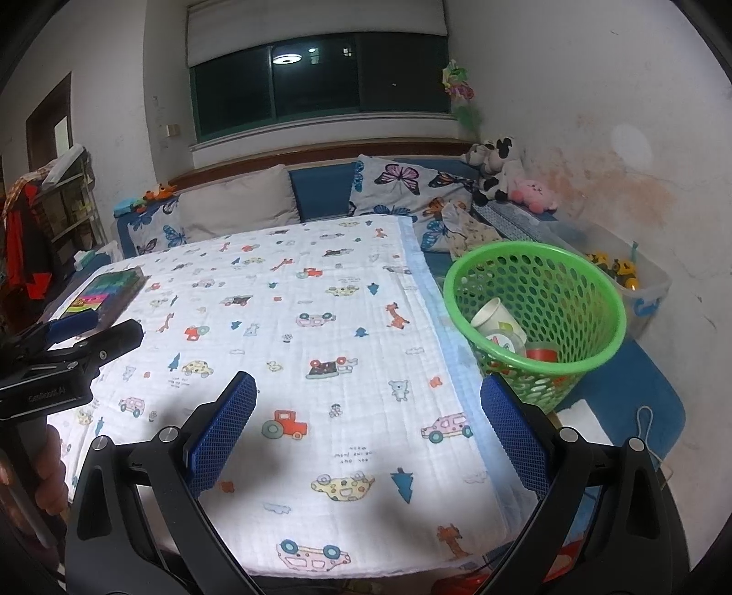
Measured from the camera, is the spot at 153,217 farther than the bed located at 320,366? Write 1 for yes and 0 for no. 1
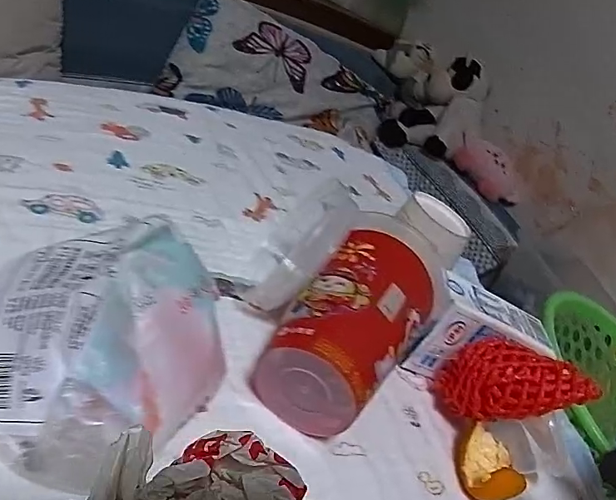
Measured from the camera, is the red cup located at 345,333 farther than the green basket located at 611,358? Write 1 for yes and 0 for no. 0
